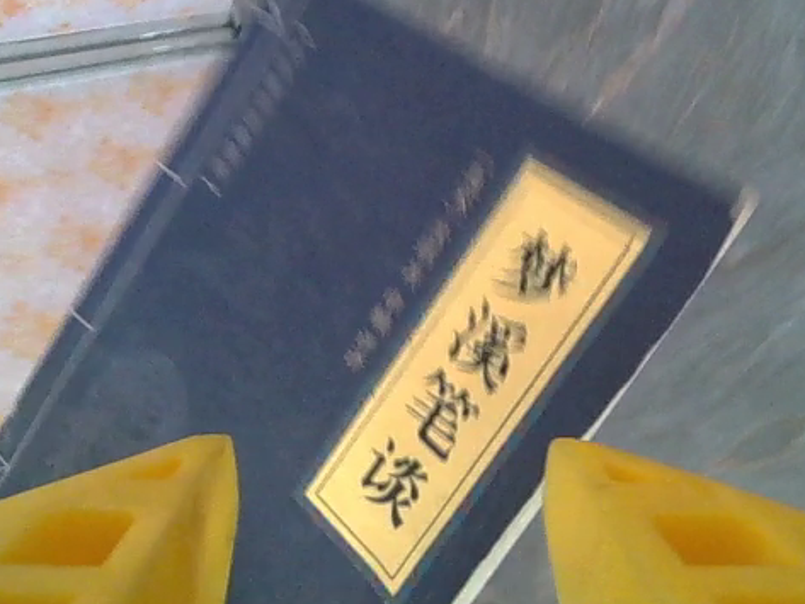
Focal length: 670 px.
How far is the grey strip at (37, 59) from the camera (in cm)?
65.4
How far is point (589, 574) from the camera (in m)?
0.075
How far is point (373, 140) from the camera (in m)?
0.159
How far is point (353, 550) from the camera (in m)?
0.147
